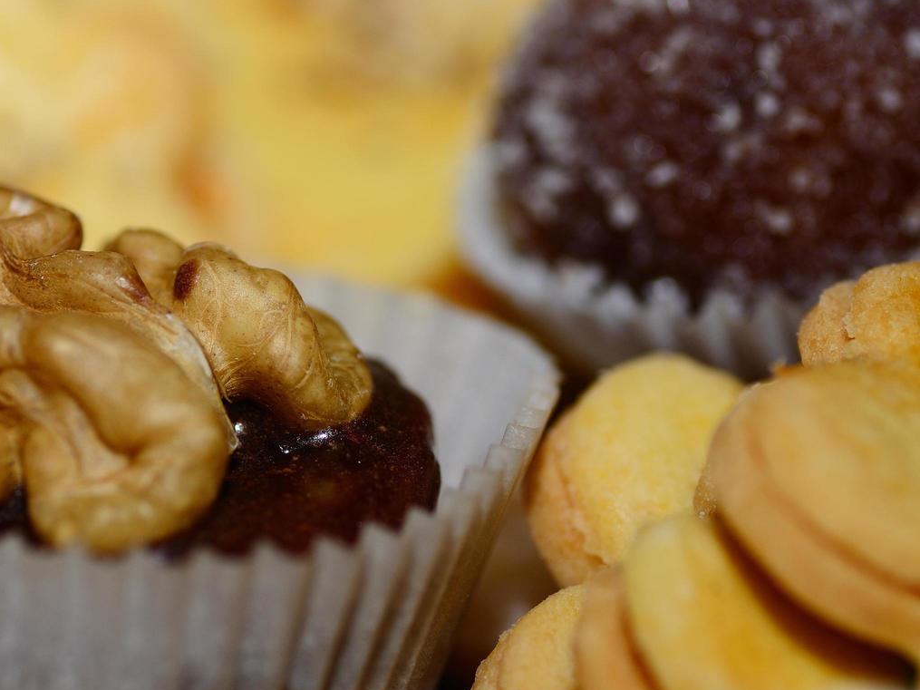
Operator: Q: distance between the walnut half at (40, 370) and the yellow cookie at (624, 459)?
A. 3.0 centimeters
B. 5.9 centimeters
C. 1.5 centimeters
Robot: A
